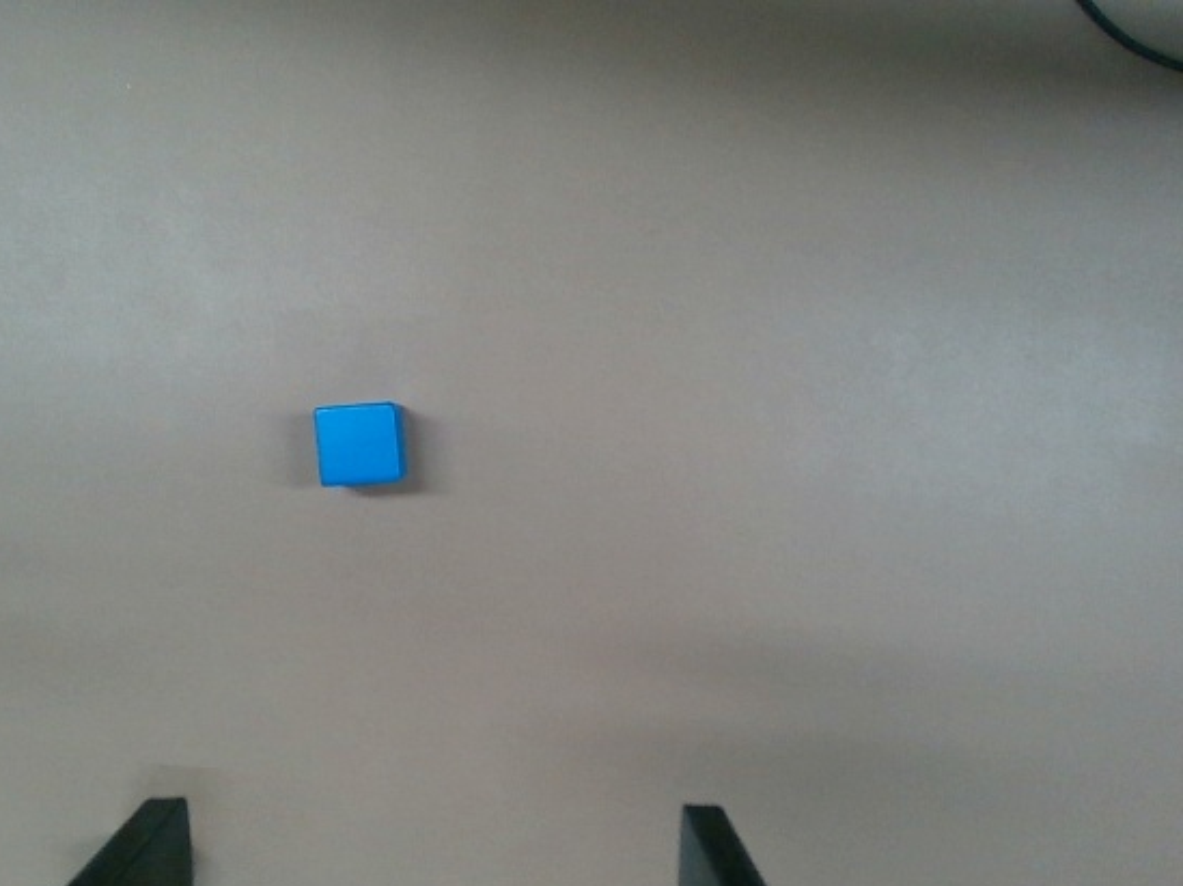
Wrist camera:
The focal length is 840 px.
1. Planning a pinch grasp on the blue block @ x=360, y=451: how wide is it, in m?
roughly 0.055 meters
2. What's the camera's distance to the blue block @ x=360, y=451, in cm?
roughly 51.8 centimeters
